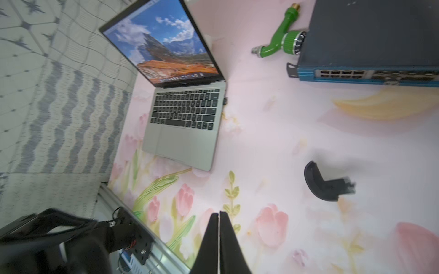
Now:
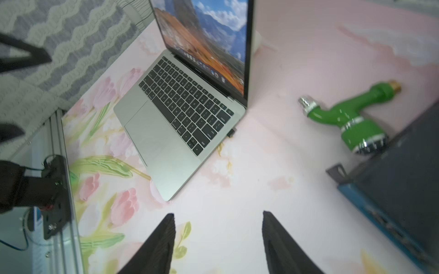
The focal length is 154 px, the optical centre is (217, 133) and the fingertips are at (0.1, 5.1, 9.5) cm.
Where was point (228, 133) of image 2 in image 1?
[223, 103]
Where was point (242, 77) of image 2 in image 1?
[210, 62]
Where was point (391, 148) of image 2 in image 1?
[307, 34]
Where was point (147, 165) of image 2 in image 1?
[184, 161]
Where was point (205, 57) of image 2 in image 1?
[183, 69]
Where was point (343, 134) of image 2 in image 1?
[284, 49]
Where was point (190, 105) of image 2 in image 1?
[190, 106]
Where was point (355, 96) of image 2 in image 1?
[279, 25]
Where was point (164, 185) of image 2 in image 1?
[202, 162]
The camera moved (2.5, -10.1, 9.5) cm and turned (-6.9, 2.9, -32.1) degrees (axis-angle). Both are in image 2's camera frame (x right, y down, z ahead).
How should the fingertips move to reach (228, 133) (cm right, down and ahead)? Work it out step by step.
In image 1: (223, 103)
Lens distortion: small
Corrected for the turn = (223, 103) rotated by (6.9, -2.9, 32.1) degrees = (236, 90)
Parallax in y = 90 − 133 = -43 px
Pixels from centre = 90 − 133 = -43 px
Depth = (focal length × move down − pixels from centre × move ahead) / parallax = (154 × (-10.1) − (-43) × 9.5) / (-43) = (-1555.4 − (-408.5)) / (-43) = -1146.9 / (-43) = 26.7 cm
Right of the camera = (x − centre x) × depth / focal length = (228 − 217) × 26.7 / 154 = 1.9 cm
Down from the camera = (y − centre y) × depth / focal length = (133 − 133) × 26.7 / 154 = 0.0 cm
From the fingertips = (right, down, depth) − fingertips = (1.9, 0.0, 26.7) − (0.1, 5.1, 9.5) = (1.8, -5.1, 17.2) cm
Between the fingers? no
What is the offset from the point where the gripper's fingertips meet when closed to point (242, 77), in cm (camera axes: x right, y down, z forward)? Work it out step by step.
In image 1: (210, 62)
Lens distortion: small
Corrected for the turn = (210, 62) rotated by (6.9, -2.9, 32.1) degrees = (248, 45)
Parallax in y = 45 − 77 = -32 px
Pixels from centre = 45 − 133 = -88 px
Depth = (focal length × move down − pixels from centre × move ahead) / parallax = (154 × (-10.1) − (-88) × 9.5) / (-32) = (-1555.4 − (-836)) / (-32) = -719.4 / (-32) = 22.5 cm
Right of the camera ≈ 3.7 cm
Down from the camera ≈ -7.7 cm
From the fingertips = (right, down, depth) − fingertips = (3.7, -7.7, 22.5) − (0.1, 5.1, 9.5) = (3.6, -12.8, 13.0) cm
Between the fingers? no
